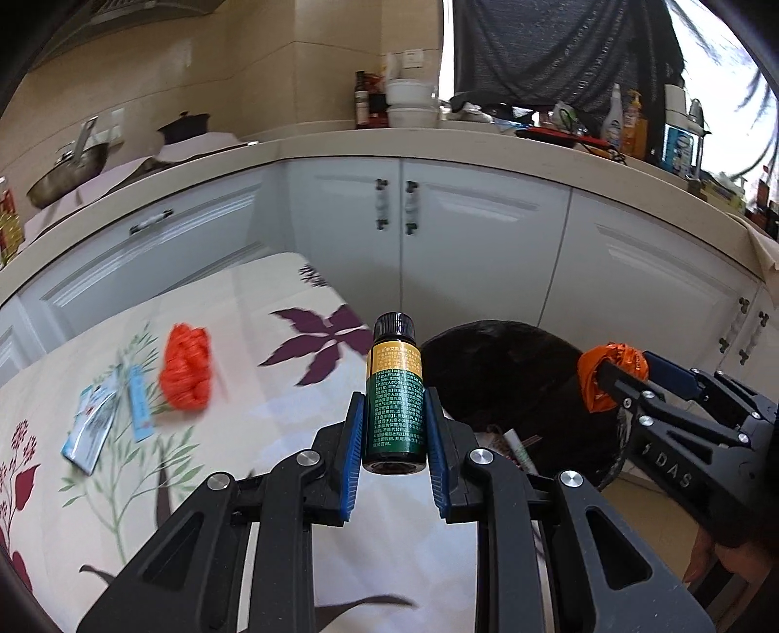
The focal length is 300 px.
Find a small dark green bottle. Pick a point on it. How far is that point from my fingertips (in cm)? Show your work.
Where the fingertips would meet: at (393, 405), depth ≈ 13.1 cm
Small dark green bottle: at (393, 440), depth ≈ 9.6 cm
Ahead = object depth - fingertip depth = 9.6 - 13.1 = -3.5 cm
Right of the fingertips ≈ 0.0 cm
Down from the fingertips ≈ 0.4 cm
Total distance = √(ahead² + right² + down²) = √((-3.5)² + 0.0² + 0.4²) = 3.5 cm
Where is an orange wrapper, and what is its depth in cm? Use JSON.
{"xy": [185, 377], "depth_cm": 18.3}
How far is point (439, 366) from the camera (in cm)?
39.0
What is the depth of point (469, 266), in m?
0.596
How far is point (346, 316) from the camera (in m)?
0.295
